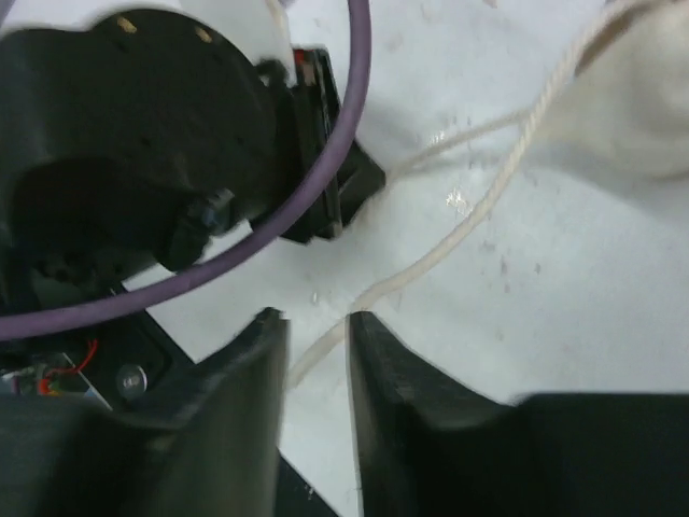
**Point (75, 204) is how far from the camera? Tell me briefly.**
4.8 inches or so.

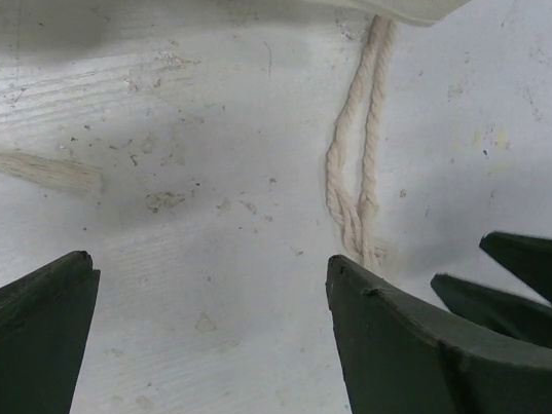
**Point (240, 399) is how far from the camera? Tell me briefly.**
11.2 inches or so.

